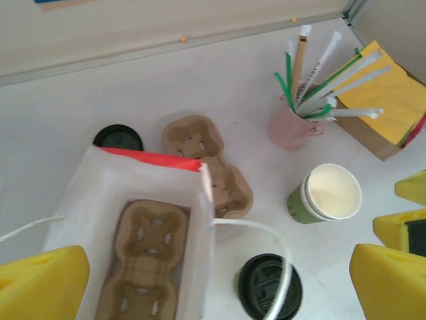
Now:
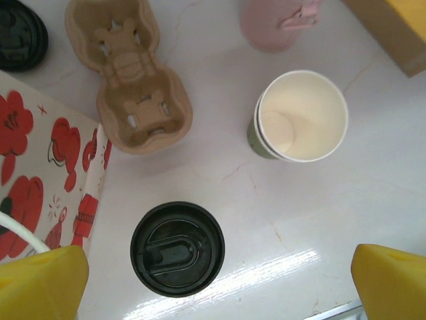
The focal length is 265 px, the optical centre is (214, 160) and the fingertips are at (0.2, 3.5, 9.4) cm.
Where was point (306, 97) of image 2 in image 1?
[329, 179]
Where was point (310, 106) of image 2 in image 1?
[332, 185]
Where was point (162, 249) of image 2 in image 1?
[264, 286]
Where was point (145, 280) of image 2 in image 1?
[257, 311]
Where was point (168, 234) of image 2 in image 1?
[266, 275]
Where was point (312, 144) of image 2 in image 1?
[341, 208]
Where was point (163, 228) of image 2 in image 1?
[263, 271]
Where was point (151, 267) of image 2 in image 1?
[259, 301]
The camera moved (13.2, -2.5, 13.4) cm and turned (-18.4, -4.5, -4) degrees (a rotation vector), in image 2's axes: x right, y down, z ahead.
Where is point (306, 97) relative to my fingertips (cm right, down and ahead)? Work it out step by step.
In image 1: (329, 179)
Lens distortion: small
With the camera's turn undone = (329, 179) rotated by (18.4, 4.5, 4) degrees = (359, 101)
Parallax in x = 359 - 306 = 53 px
Pixels from centre = 359 - 214 = 145 px
Depth = (focal length · move right - pixels from centre · move ahead) / parallax = (265 · 13.2 - 145 · 13.4) / 53 = (3498 - 1943) / 53 = 1555 / 53 = 29.3 cm
Right of the camera = (x - centre x) · depth / focal length = (306 - 214) · 29.3 / 265 = 10.2 cm
Down from the camera = (y - centre y) · depth / focal length = (97 - 160) · 29.3 / 265 = -7.0 cm
Offset = (right, down, depth) - fingertips = (10.2, -7.0, 29.3) - (0.2, 3.5, 9.4) = (10.0, -10.5, 19.9) cm
Between the fingers? no
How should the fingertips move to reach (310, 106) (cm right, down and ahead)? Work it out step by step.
In image 1: (332, 185)
Lens distortion: small
With the camera's turn undone = (332, 185) rotated by (18.4, 4.5, 4) degrees = (361, 108)
Parallax in x = 361 - 310 = 51 px
Pixels from centre = 361 - 214 = 147 px
Depth = (focal length · move right - pixels from centre · move ahead) / parallax = (265 · 13.2 - 147 · 13.4) / 51 = (3498 - 1969.8) / 51 = 1528.2 / 51 = 30.0 cm
Right of the camera = (x - centre x) · depth / focal length = (310 - 214) · 30.0 / 265 = 10.9 cm
Down from the camera = (y - centre y) · depth / focal length = (106 - 160) · 30.0 / 265 = -6.1 cm
Offset = (right, down, depth) - fingertips = (10.9, -6.1, 30.0) - (0.2, 3.5, 9.4) = (10.7, -9.6, 20.6) cm
Between the fingers? no
